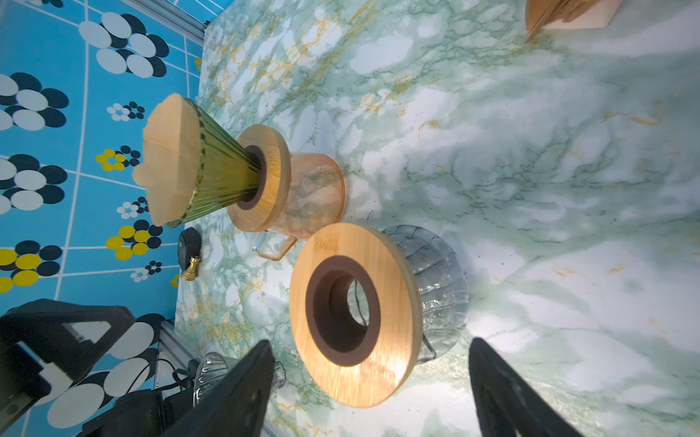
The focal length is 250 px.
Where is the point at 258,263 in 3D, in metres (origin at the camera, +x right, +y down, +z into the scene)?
(-0.183, 0.078, 0.398)

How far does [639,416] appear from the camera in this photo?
0.147 m

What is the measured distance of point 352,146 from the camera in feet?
0.975

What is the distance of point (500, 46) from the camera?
0.209 m

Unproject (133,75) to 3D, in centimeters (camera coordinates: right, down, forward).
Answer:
(-56.2, -30.4, 57.7)

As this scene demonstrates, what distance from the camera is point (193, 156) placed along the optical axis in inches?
6.39

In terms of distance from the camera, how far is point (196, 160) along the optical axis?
0.536 feet

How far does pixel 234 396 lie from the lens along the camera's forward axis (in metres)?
0.067

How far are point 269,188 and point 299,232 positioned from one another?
0.069 m

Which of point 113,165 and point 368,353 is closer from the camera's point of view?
point 368,353

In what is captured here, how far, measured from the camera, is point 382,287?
0.132m

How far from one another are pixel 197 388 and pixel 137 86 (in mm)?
652

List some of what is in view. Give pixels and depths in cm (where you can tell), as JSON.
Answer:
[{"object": "orange jug", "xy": [314, 197]}, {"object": "green ribbed dripper", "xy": [223, 177], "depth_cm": 18.9}]

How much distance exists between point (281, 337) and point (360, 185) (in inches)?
9.39

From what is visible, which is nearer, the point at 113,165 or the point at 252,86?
the point at 252,86

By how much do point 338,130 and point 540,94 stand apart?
0.696 ft

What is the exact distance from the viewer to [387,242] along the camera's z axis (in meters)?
0.138
